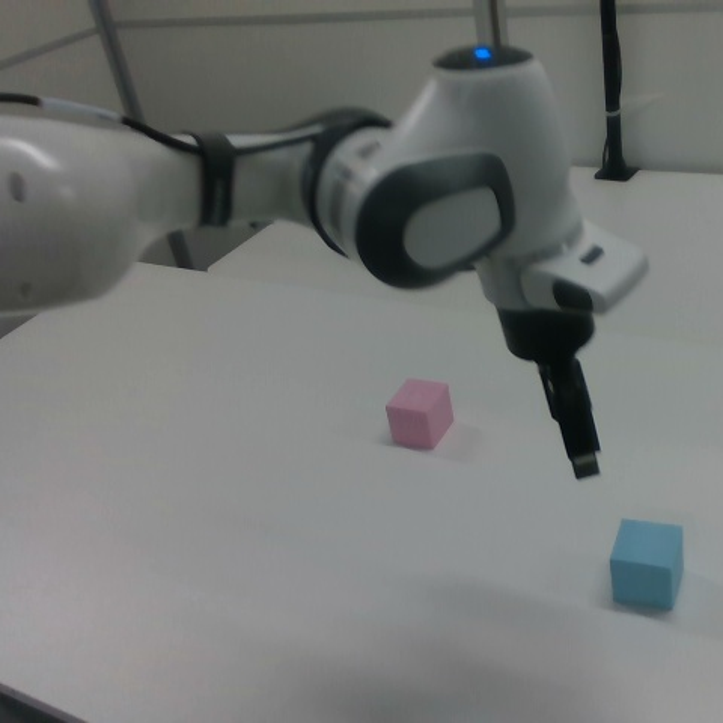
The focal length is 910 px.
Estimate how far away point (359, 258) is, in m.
0.604
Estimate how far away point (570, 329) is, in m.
0.702
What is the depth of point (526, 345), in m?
0.711
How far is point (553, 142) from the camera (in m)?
0.622
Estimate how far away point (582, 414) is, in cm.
70.4
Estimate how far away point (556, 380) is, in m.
0.721
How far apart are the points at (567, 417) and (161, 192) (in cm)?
33.2
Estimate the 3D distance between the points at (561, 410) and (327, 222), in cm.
22.5
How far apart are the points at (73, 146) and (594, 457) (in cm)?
45.4
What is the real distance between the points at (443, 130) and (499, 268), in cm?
11.8
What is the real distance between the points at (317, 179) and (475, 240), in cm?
12.5
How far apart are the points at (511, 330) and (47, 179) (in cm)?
35.0
